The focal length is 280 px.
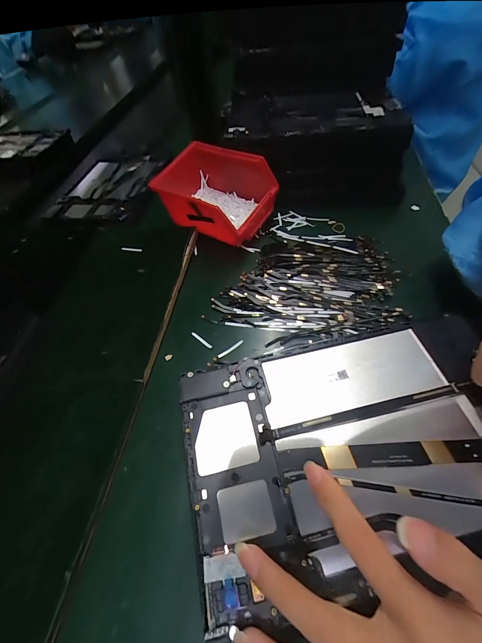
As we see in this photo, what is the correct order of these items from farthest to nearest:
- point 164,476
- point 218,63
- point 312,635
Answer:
1. point 218,63
2. point 164,476
3. point 312,635

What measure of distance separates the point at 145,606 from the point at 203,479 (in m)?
0.090

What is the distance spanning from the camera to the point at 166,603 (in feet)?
0.596

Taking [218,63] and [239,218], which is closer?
[239,218]

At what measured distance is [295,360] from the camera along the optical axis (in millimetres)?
226

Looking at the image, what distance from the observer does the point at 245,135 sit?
1.272ft

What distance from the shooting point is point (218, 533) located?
0.163 metres

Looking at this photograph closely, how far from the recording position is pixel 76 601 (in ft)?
0.587

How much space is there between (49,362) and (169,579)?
0.210m

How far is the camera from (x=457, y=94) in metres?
0.574

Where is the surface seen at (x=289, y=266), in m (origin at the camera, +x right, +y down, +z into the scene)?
(0.062, -0.070, 0.352)

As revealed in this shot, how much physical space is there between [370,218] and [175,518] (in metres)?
0.446

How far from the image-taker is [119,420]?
0.812 feet

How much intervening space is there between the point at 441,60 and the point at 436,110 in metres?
0.081

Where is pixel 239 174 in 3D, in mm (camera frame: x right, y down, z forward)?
(-2, -212, 399)

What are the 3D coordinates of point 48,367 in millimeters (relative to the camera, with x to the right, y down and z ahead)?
(-186, 44, 268)

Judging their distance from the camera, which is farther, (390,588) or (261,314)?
(261,314)

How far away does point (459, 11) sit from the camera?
46.5 centimetres

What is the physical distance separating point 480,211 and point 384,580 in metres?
0.311

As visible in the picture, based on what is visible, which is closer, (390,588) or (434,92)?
(390,588)

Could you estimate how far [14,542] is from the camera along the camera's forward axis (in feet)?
0.650

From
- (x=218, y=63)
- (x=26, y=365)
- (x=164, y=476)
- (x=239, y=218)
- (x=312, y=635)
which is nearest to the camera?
(x=312, y=635)

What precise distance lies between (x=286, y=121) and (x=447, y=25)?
36.7cm
